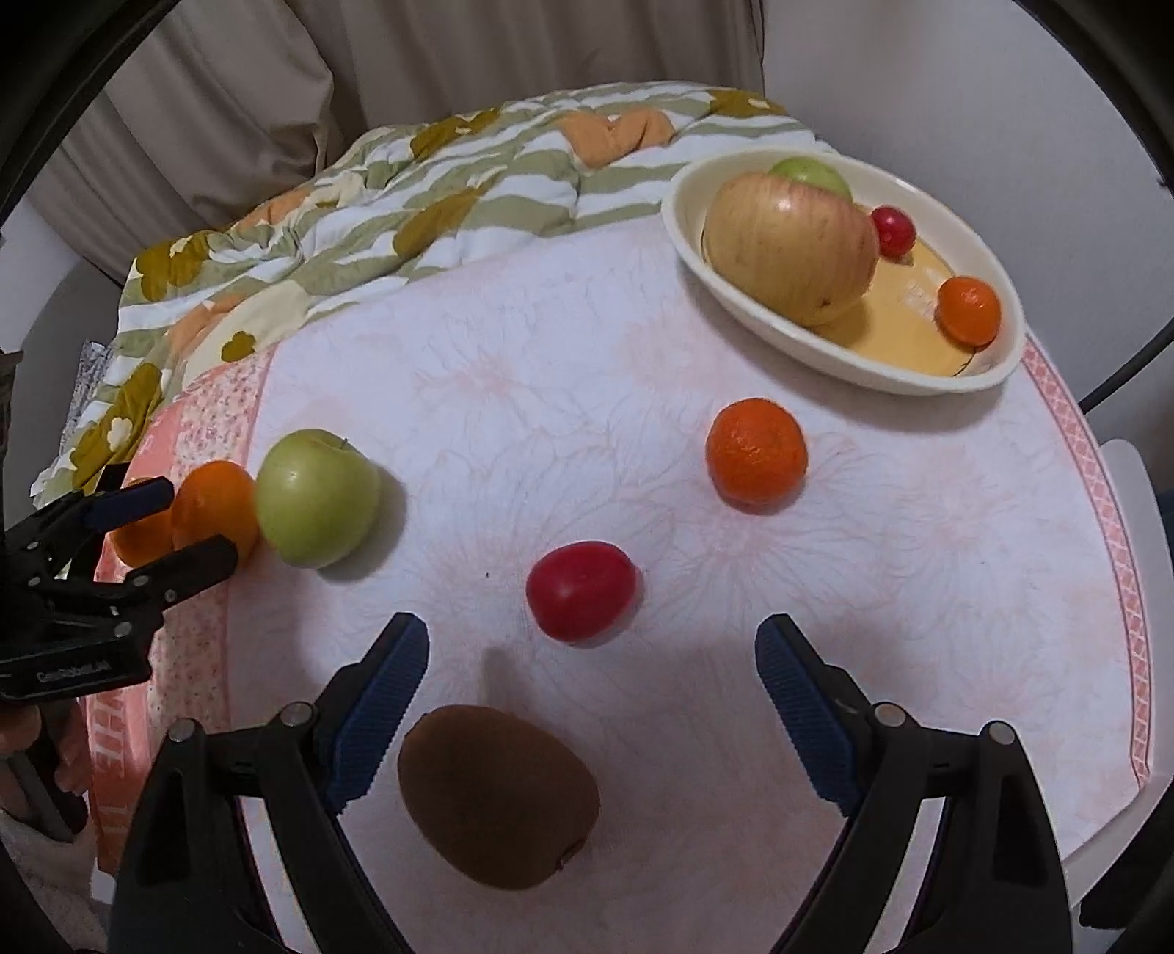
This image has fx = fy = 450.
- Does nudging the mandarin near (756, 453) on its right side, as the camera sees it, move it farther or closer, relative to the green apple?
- Closer
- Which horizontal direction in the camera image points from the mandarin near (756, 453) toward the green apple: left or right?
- Left
